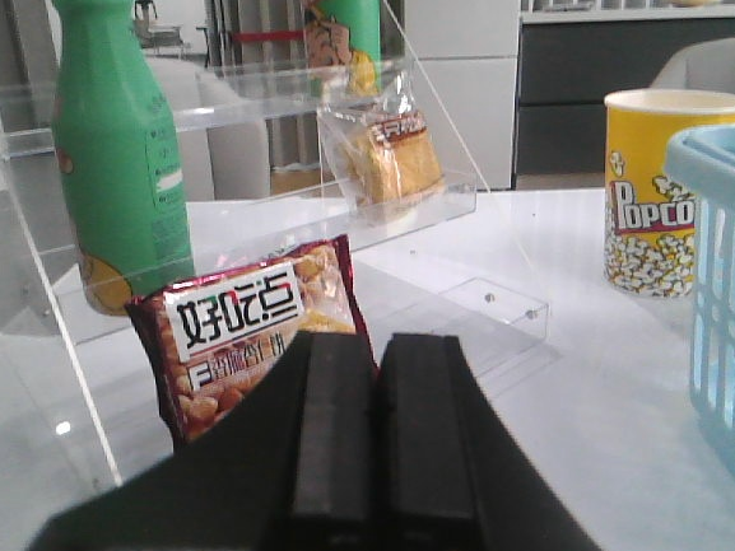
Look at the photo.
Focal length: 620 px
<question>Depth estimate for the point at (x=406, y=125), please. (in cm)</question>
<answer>49.2cm</answer>
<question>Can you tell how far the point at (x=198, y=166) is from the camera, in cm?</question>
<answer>161.4cm</answer>
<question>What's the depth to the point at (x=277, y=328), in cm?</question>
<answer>37.1cm</answer>
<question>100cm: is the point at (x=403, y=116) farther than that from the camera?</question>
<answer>no</answer>
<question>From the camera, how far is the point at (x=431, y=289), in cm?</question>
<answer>62.8cm</answer>
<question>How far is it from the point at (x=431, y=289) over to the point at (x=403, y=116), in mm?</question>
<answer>197mm</answer>
